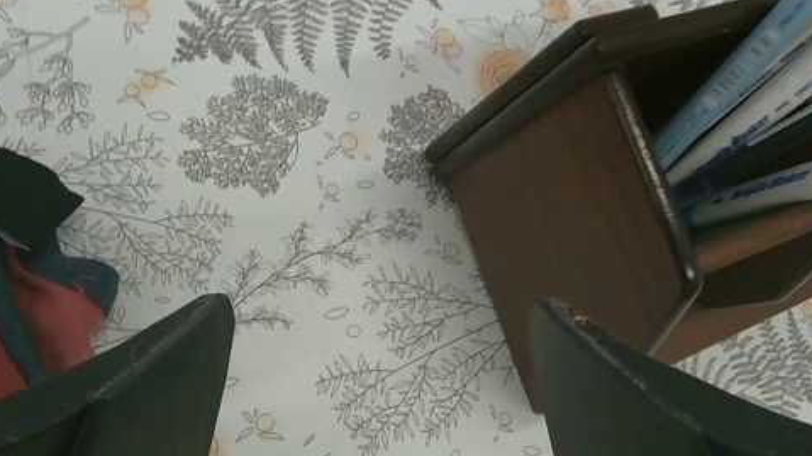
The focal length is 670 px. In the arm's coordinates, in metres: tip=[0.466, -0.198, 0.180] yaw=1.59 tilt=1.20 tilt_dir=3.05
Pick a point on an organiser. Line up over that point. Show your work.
Organiser: pixel (551, 172)
Spot straight below the gripper: (287, 375)
Gap right in the picture: about 0.079 m
Gap up in the picture: about 0.065 m
Picture right, in the arm's axes = (cos(yaw), sin(yaw)) = (cos(1.59), sin(1.59)) = (-0.019, 1.000)
Picture up, in the arm's axes = (-sin(yaw), cos(yaw)) = (-1.000, -0.019)
Move = gap right * picture right + gap up * picture up = 0.079 * (-0.019, 1.000) + 0.065 * (-1.000, -0.019) = (-0.067, 0.078) m
Target = tip + move = (0.466, -0.198) + (-0.067, 0.078) = (0.399, -0.120) m
Distance to move = sqrt((-0.067)^2 + 0.078^2) = 0.103 m
Lined up before moving (within 0.02 m)? 0.103 >= 0.02, so no
